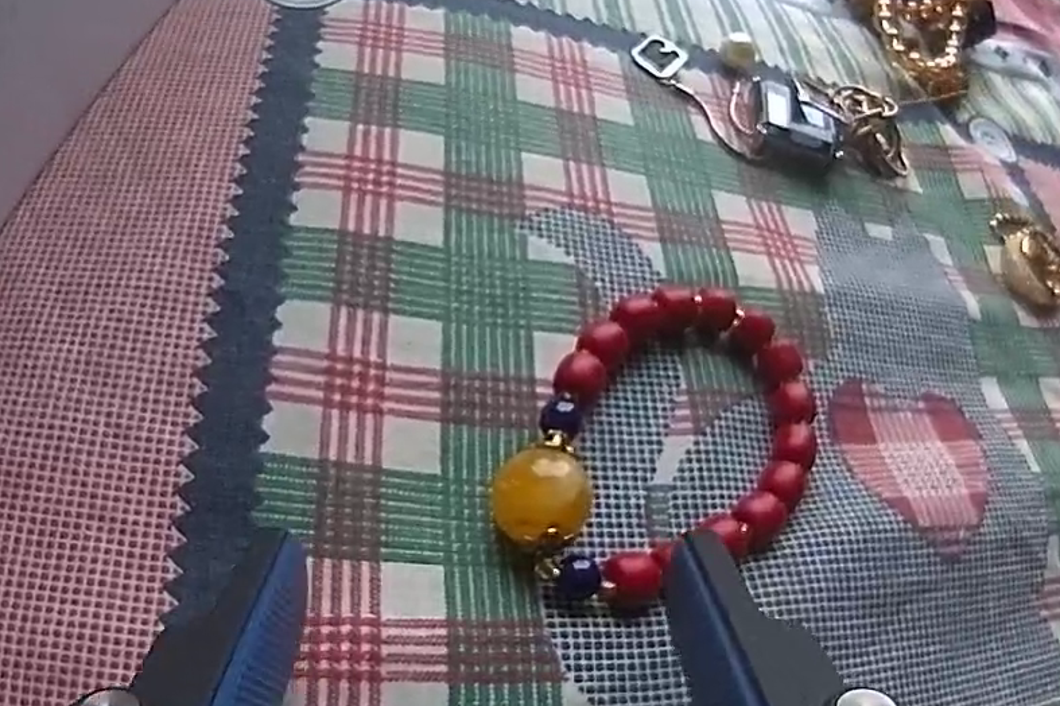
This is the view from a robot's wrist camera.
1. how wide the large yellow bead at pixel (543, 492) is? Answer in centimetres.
1.7 cm
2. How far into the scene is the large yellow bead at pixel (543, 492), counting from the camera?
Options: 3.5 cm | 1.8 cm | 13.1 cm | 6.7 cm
13.1 cm
